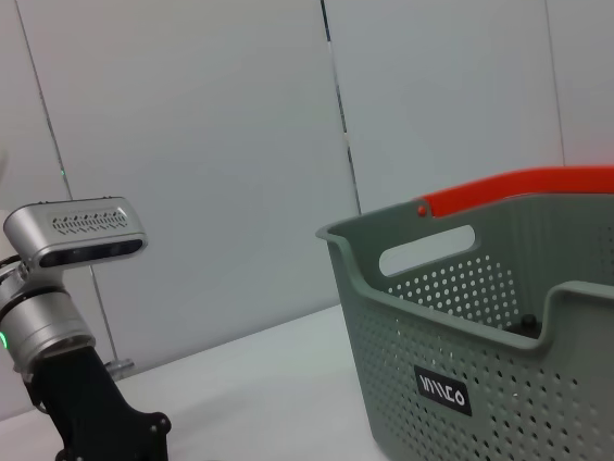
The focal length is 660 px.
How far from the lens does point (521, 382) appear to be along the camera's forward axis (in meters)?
0.36

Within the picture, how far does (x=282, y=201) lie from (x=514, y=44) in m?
0.39

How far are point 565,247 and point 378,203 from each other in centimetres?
35.8

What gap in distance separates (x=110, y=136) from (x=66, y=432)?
463mm

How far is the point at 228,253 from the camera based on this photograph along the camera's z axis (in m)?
0.92

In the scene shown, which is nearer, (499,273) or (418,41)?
(499,273)

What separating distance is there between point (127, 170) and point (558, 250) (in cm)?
53.6

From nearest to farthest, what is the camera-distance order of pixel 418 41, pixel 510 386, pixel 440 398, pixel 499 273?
pixel 510 386
pixel 440 398
pixel 499 273
pixel 418 41

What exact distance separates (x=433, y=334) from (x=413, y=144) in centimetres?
47.3

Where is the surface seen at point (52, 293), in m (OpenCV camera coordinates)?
(-0.201, 0.050, 0.529)

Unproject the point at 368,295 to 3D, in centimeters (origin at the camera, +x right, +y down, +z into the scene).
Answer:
(4.5, 4.7, 47.8)

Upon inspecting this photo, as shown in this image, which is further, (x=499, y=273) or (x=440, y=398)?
(x=499, y=273)

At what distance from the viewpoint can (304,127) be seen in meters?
0.93

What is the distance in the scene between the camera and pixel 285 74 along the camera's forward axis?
916mm

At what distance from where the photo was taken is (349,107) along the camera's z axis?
95.0cm

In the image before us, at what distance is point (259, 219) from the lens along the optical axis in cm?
92.9

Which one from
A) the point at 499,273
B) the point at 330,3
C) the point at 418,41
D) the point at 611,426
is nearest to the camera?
the point at 611,426

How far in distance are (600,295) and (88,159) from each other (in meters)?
0.70

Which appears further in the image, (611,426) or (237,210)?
(237,210)

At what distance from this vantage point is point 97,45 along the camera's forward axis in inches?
32.79

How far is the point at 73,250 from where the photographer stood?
49.5cm

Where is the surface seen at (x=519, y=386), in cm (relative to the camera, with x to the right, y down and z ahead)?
(11.7, 8.6, 36.2)

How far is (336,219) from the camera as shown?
970 millimetres
